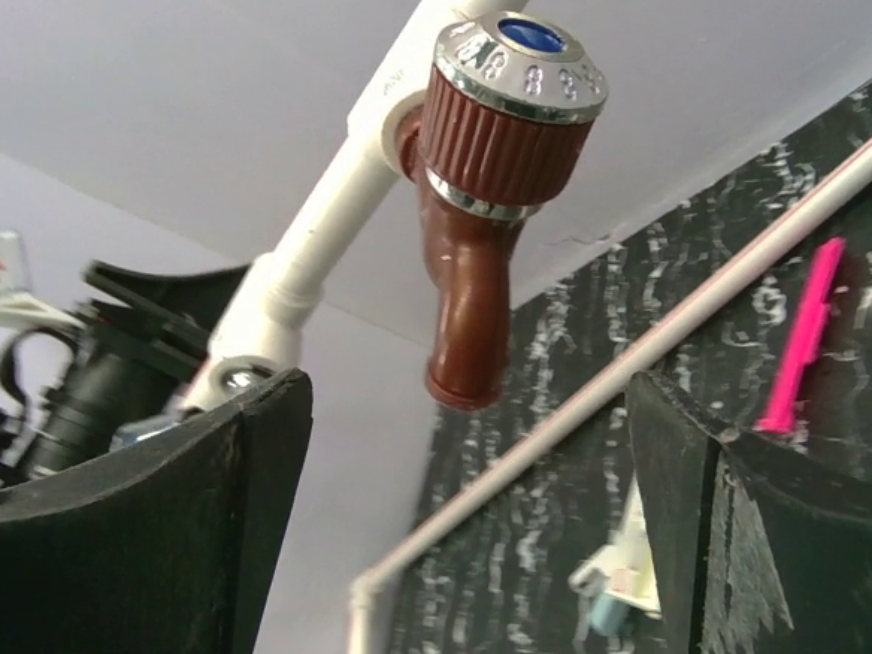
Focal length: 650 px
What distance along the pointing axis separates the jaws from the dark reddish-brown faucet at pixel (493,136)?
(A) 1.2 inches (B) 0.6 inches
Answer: A
